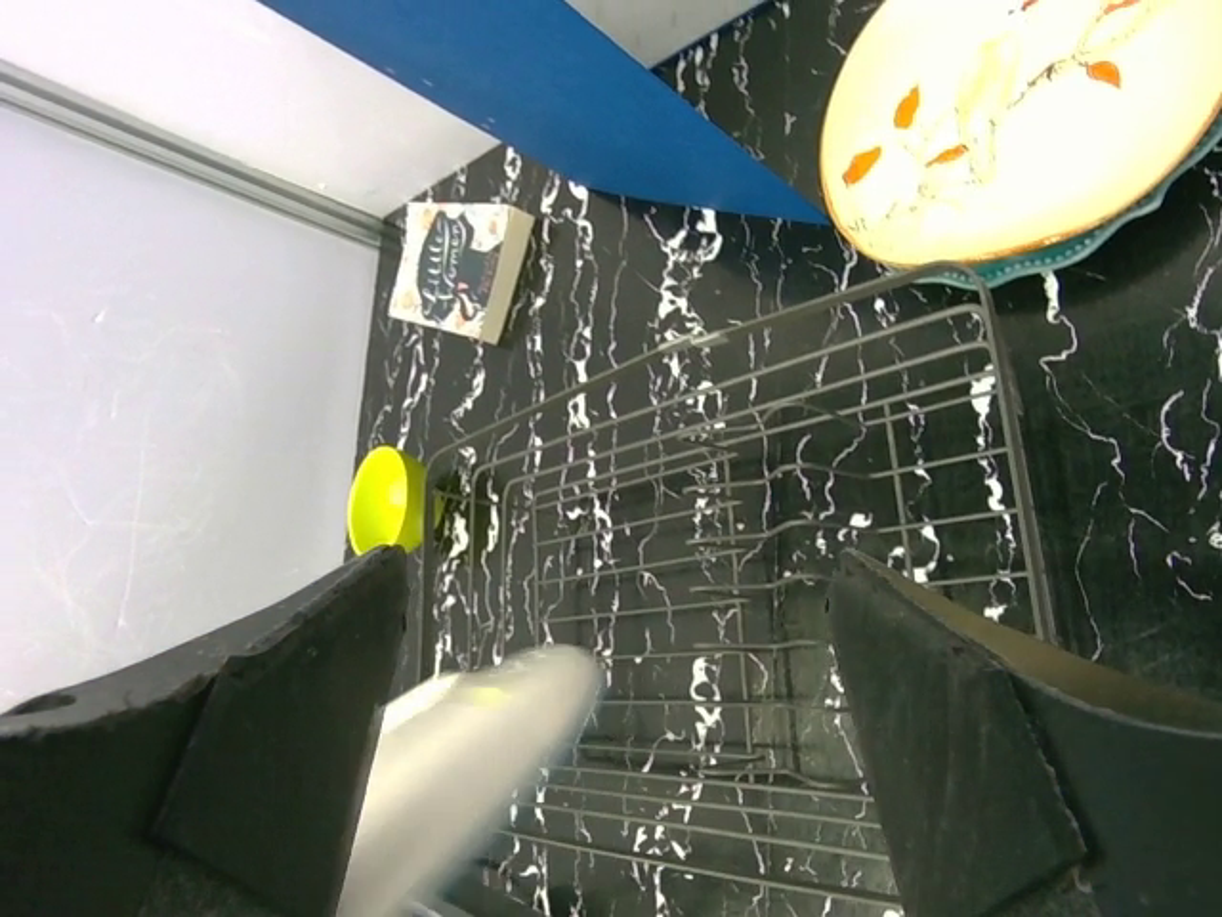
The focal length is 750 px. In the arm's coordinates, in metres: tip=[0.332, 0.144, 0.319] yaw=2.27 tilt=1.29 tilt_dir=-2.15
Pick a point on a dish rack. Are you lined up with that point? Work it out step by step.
Dish rack: pixel (663, 535)
Where the gripper would land, going straight down: (1063, 636)
Error right in the picture ≈ -0.244 m
Error up in the picture ≈ 0.085 m
Picture right, in the arm's axes = (cos(yaw), sin(yaw)) = (cos(2.27), sin(2.27)) = (-0.644, 0.765)
Picture up, in the arm's axes = (-sin(yaw), cos(yaw)) = (-0.765, -0.644)
Move = error right * picture right + error up * picture up = -0.244 * (-0.644, 0.765) + 0.085 * (-0.765, -0.644) = (0.092, -0.241) m
New position = tip + move = (0.332, 0.144) + (0.092, -0.241) = (0.424, -0.097) m
Length of the move = sqrt(0.092^2 + (-0.241)^2) = 0.258 m
Lined up (within 0.02 m)? 0.258 >= 0.02, so no
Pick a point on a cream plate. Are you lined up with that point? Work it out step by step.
Cream plate: pixel (995, 128)
Where the gripper would land, going straight down: (1063, 636)
Error right in the picture ≈ 0.020 m, after correcting for the viewing angle (in raw pixels, the point is left of the landing spot)
Error up in the picture ≈ 0.260 m
Picture right, in the arm's axes = (cos(yaw), sin(yaw)) = (cos(2.27), sin(2.27)) = (-0.644, 0.765)
Picture up, in the arm's axes = (-sin(yaw), cos(yaw)) = (-0.765, -0.644)
Move = error right * picture right + error up * picture up = 0.020 * (-0.644, 0.765) + 0.260 * (-0.765, -0.644) = (-0.212, -0.152) m
New position = tip + move = (0.332, 0.144) + (-0.212, -0.152) = (0.120, -0.008) m
Length of the move = sqrt((-0.212)^2 + (-0.152)^2) = 0.261 m
Lined up (within 0.02 m)? 0.261 >= 0.02, so no
